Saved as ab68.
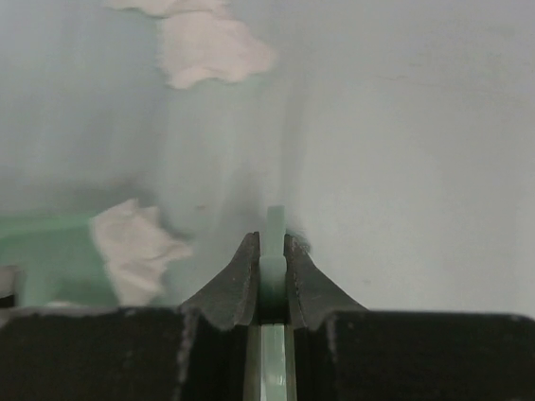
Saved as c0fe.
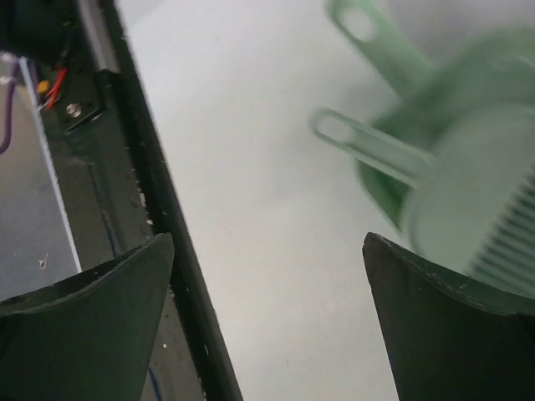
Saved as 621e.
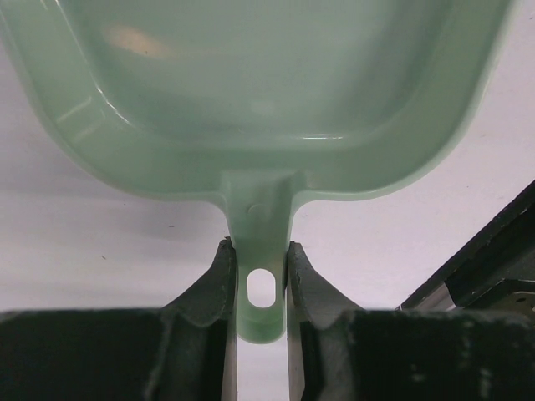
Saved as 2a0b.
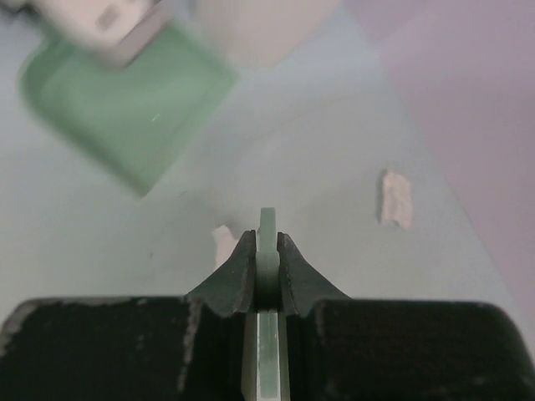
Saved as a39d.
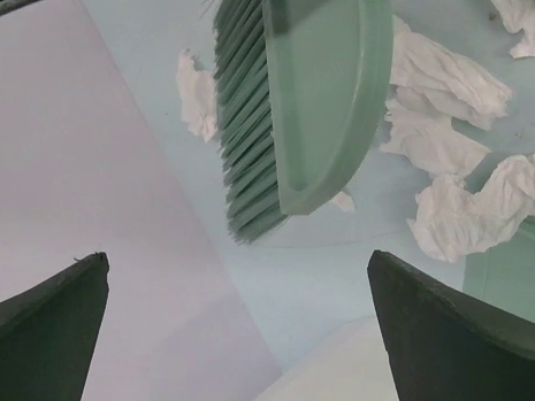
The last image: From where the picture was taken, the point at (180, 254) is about 61.3cm away.
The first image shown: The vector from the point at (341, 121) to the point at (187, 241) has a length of 16.2cm.
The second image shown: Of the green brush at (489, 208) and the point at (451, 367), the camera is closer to the point at (451, 367).
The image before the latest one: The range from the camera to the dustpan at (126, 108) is 28.7cm.
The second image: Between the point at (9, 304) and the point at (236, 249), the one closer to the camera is the point at (9, 304).
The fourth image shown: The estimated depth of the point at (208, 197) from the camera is 39.2cm.
